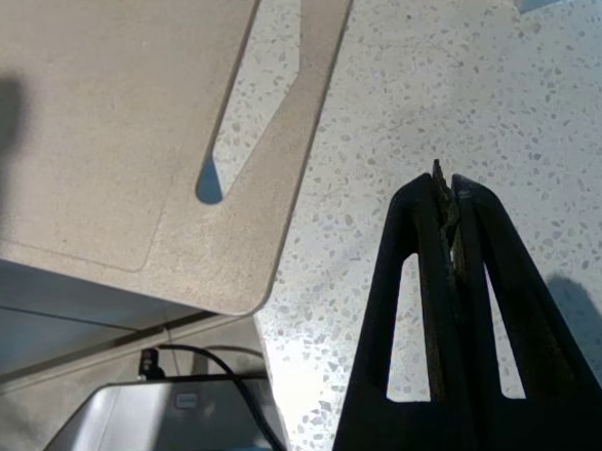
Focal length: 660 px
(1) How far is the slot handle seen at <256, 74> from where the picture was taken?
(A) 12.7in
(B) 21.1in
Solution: A
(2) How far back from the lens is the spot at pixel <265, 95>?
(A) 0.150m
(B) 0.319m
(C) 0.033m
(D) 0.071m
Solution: B
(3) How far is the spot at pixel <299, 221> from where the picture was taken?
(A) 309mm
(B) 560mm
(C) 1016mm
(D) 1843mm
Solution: A
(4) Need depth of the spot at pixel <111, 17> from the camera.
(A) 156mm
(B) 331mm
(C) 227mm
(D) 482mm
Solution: B
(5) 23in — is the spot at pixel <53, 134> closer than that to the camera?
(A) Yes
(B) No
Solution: A
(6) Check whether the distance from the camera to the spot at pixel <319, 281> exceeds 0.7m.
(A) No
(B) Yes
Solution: A
